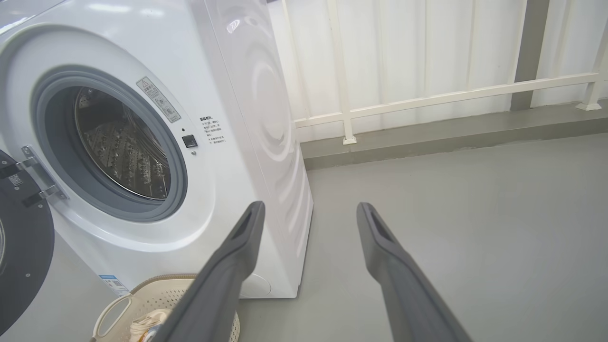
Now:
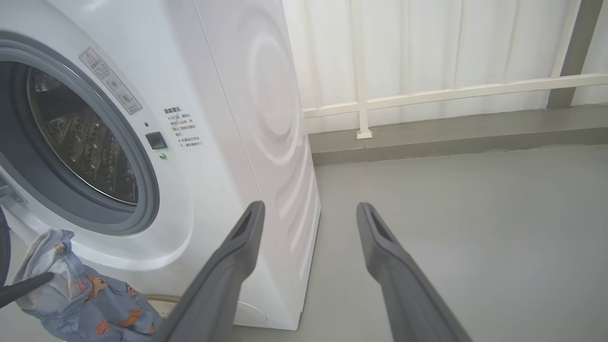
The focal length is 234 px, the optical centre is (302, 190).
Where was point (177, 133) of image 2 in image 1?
[208, 134]
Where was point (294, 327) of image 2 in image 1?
[294, 296]
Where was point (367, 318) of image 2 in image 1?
[354, 286]
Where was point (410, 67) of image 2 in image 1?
[386, 80]
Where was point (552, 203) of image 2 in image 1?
[508, 189]
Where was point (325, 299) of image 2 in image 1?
[319, 275]
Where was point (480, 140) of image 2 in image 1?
[450, 141]
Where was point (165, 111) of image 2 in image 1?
[200, 119]
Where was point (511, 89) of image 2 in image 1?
[474, 96]
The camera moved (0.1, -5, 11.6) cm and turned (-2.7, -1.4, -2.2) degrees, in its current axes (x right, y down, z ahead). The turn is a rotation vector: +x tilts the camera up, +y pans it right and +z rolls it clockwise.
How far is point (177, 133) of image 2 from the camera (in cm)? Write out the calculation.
Same point in image 1: (208, 134)
Lens distortion: small
With the camera's turn undone = (208, 134) rotated by (2.7, 1.4, 2.2) degrees = (216, 119)
Parallax in x = 216 - 177 = 39 px
Pixels from centre = 216 - 302 = -86 px
Depth = (focal length × move right - pixels from centre × move ahead) / parallax = (234 × 0.1 - (-86) × 11.6) / 39 = (23.4 - (-997.6)) / 39 = 1021 / 39 = 26.2 cm
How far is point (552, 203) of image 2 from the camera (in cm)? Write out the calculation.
Same point in image 1: (508, 189)
Lens distortion: too large to triangulate
Depth ≈ 64.6 cm
